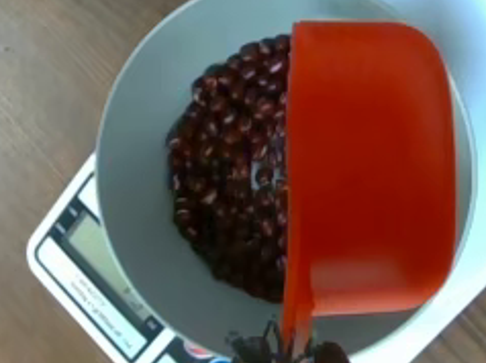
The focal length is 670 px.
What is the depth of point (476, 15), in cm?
23.1
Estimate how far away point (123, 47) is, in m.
0.31
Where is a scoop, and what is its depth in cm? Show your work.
Pixel: (370, 102)
Opposite edges: (368, 312), (374, 22)
Span in pixels = sqrt((374 - 368)**2 + (312 - 22)**2) = 290 px
Physical span ~ 5.7 cm
Distance = focal length * physical span / span in pixels = 670 * 5.7 / 290 = 13.2 cm
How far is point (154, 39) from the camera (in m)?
0.21
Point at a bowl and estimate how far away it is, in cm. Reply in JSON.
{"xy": [248, 11], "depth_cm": 22.5}
